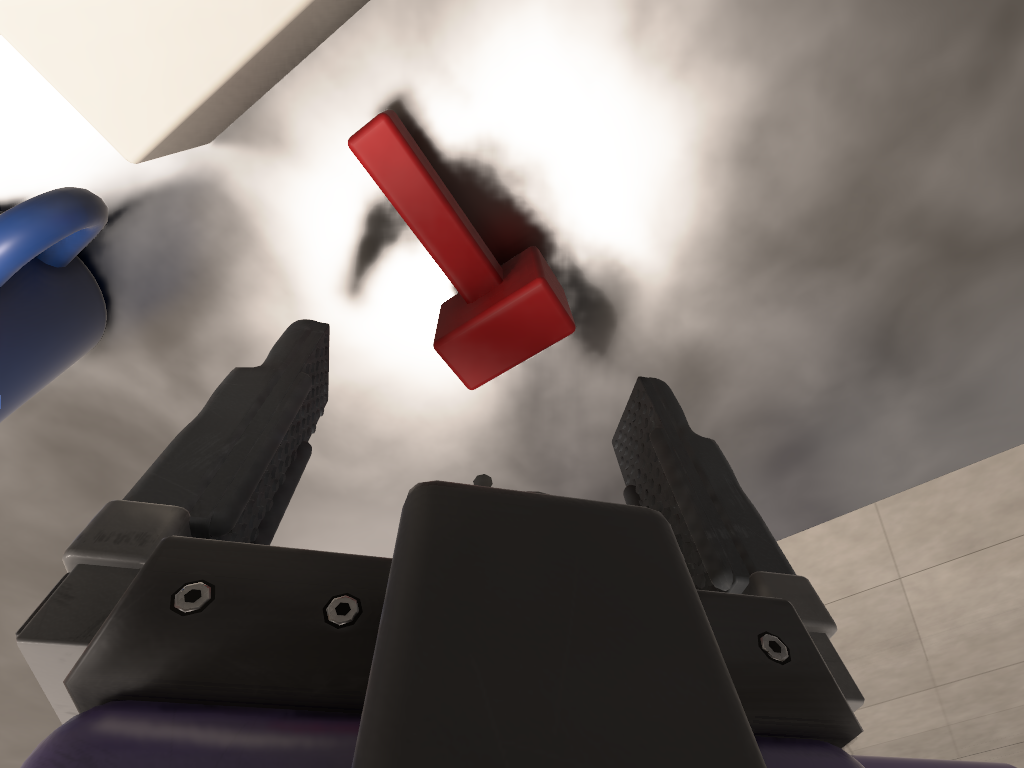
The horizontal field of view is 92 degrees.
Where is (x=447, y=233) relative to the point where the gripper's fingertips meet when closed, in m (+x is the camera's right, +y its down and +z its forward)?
(-0.010, -0.045, -0.014)

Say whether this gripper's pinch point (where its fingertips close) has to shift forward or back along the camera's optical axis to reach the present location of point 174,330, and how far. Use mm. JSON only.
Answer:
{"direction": "forward", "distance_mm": 29}

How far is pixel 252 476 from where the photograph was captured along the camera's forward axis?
9.2cm

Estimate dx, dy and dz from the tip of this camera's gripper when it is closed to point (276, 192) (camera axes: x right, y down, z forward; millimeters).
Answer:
(-68, -64, 4)

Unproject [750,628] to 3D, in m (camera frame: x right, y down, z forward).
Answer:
(0.036, 0.036, 0.074)

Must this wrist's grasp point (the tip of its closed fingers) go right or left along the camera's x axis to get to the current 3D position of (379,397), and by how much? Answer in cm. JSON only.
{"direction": "left", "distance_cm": 4.6}

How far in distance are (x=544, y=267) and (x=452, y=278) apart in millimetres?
29

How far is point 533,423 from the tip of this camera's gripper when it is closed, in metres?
0.065

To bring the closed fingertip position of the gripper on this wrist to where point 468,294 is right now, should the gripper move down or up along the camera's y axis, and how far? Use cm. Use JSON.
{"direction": "up", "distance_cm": 2.9}

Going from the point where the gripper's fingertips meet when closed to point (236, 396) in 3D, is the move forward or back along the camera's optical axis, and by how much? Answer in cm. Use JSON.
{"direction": "back", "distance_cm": 5.1}

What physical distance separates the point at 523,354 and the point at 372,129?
2.89 inches

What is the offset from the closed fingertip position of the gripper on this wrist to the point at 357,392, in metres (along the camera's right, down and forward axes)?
(-0.055, 0.002, 0.047)

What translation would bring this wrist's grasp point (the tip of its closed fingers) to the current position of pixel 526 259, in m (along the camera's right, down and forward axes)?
(0.014, -0.041, -0.001)

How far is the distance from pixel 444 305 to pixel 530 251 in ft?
0.114

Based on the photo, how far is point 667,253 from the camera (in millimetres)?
178

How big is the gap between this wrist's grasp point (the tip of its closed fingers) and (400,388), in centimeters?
6.0

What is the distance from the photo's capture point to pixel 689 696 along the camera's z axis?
4.1 centimetres

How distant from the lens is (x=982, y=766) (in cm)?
49.4

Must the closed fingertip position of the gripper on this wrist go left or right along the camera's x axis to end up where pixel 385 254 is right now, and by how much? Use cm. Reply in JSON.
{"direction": "left", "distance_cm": 3.5}

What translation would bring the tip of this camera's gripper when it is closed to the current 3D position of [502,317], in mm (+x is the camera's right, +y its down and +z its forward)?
(6, -21, -14)
